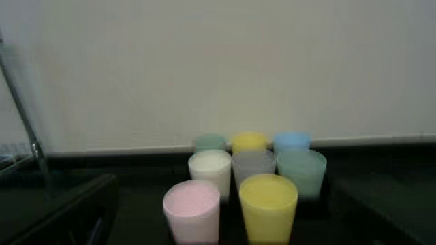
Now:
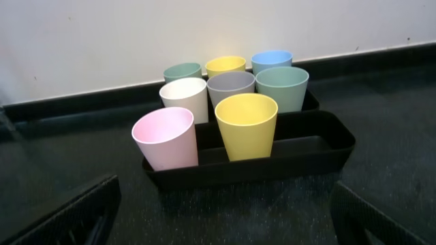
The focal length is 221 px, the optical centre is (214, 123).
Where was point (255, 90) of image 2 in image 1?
[276, 171]
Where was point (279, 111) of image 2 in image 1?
[299, 196]
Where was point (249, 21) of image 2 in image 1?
[272, 104]
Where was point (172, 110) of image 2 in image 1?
[200, 184]
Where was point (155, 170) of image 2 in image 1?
[178, 242]
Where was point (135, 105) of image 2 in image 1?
[160, 166]
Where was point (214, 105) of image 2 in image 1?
[238, 182]
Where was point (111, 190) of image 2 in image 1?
on the gripper
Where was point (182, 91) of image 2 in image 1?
[208, 164]
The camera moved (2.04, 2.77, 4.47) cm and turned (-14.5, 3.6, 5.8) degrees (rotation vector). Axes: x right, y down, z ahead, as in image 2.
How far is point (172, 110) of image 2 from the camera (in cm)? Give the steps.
Match in image 1: (200, 184)
Lens distortion: small
Corrected for the turn = (200, 184) rotated by (14.5, -3.6, -5.8) degrees = (190, 129)
Shift in y = 129 - 110 = 19 px
Pixels from centre = 129 - 123 = 6 px
Depth = (focal length * move down - pixels from centre * move ahead) / shift = (221 * 2.77 - 6 * 4.47) / 19 = (612.17 - 26.82) / 19 = 585.35 / 19 = 30.8 cm
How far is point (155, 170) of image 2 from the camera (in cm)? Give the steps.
Match in image 1: (178, 242)
Lens distortion: small
Corrected for the turn = (178, 242) rotated by (14.5, -3.6, -5.8) degrees = (176, 181)
Shift in x = 176 - 155 = 21 px
Pixels from centre = 176 - 214 = -38 px
Depth = (focal length * move right - pixels from centre * move ahead) / shift = (221 * 2.04 - (-38) * 4.47) / 21 = (450.84 - (-169.86)) / 21 = 620.7 / 21 = 29.6 cm
